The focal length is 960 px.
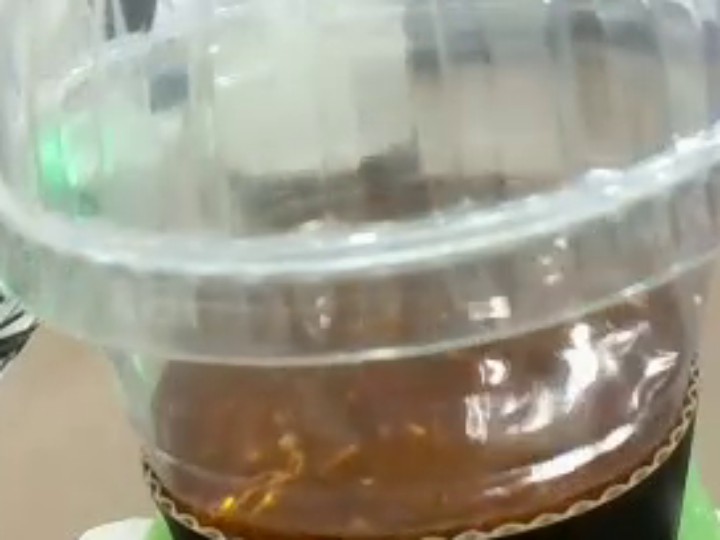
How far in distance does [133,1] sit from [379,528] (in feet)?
0.179

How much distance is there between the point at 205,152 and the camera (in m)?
0.082

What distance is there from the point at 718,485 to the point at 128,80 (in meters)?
0.275

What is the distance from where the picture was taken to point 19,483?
1.187ft

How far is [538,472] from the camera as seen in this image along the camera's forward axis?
91mm

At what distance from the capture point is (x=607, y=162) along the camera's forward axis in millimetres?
81

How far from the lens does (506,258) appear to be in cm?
7.8

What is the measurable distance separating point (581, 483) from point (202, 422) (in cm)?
3.8

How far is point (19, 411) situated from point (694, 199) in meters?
0.373

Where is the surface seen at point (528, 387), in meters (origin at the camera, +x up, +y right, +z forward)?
(-0.011, 0.016, 0.089)

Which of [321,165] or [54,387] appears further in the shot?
[54,387]

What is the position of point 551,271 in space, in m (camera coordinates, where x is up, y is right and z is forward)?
(0.000, 0.016, 0.079)

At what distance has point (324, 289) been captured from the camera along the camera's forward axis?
7.9 centimetres

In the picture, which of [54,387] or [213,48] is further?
[54,387]

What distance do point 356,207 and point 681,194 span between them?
0.029 m

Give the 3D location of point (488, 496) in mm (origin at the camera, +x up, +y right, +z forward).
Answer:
(-22, 12, 91)

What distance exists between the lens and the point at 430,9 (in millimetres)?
80

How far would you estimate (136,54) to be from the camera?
0.274 ft

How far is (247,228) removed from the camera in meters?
0.082

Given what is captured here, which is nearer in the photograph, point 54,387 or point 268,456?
point 268,456

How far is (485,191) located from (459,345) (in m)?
0.013
